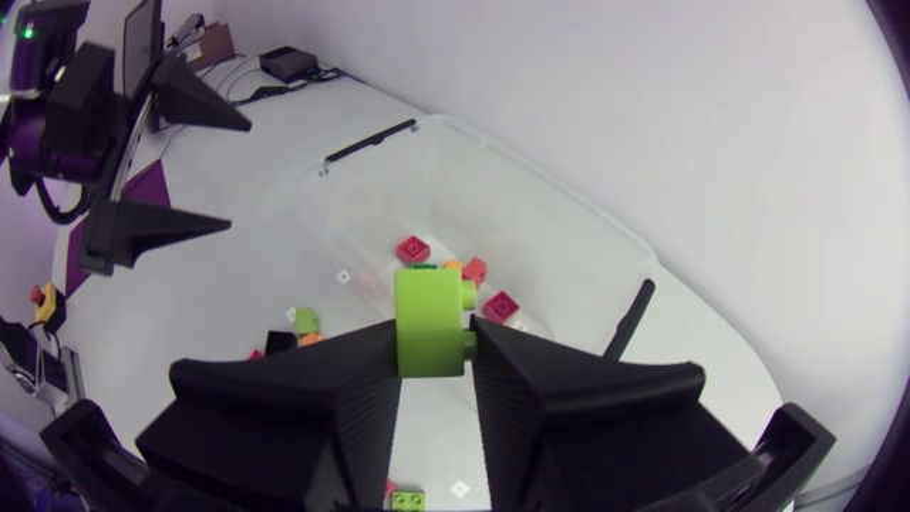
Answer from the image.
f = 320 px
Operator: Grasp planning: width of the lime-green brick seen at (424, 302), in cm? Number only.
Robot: 2.0
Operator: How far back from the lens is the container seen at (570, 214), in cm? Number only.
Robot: 28.3
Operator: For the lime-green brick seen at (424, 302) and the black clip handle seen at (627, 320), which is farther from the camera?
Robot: black clip handle
